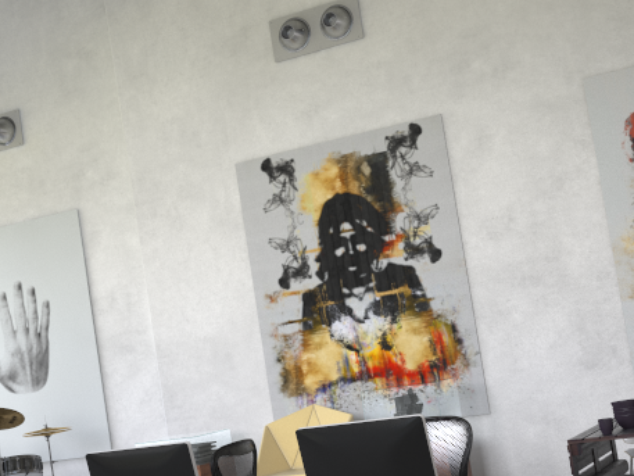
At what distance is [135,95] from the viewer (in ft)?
45.7

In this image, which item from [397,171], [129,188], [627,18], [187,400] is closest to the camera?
[627,18]

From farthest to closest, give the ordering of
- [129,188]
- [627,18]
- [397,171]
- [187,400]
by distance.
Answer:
[129,188] > [187,400] > [397,171] > [627,18]

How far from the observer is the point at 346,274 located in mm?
12811

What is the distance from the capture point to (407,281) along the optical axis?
12.5m

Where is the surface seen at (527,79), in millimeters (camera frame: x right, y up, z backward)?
(2011, 1516, -12132)

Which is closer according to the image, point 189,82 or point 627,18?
point 627,18

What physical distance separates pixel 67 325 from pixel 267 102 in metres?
3.88

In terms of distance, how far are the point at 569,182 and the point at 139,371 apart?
18.1 feet

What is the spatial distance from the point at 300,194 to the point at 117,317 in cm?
300

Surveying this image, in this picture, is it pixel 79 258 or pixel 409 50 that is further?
pixel 79 258

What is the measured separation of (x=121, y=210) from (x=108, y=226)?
0.88ft

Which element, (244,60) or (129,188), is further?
(129,188)

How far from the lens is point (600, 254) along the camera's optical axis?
11811mm

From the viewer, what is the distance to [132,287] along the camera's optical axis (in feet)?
47.3

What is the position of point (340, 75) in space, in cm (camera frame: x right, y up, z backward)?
(23, 169, -1292)

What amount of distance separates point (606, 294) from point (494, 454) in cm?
190

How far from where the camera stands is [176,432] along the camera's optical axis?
13617 mm

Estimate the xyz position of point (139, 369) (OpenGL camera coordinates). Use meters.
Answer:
(-2.12, -1.57, -14.36)

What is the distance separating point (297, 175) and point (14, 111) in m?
4.28

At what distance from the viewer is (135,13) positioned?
550 inches

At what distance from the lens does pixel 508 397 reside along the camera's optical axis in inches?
477

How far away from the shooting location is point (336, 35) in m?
12.8
